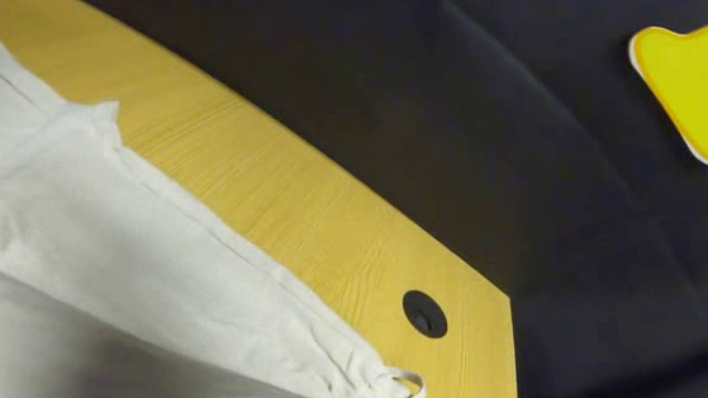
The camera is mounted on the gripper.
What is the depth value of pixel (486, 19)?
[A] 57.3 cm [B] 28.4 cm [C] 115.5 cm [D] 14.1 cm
B
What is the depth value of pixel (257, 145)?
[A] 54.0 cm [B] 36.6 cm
B
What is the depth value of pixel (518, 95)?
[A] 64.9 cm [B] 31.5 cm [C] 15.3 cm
B
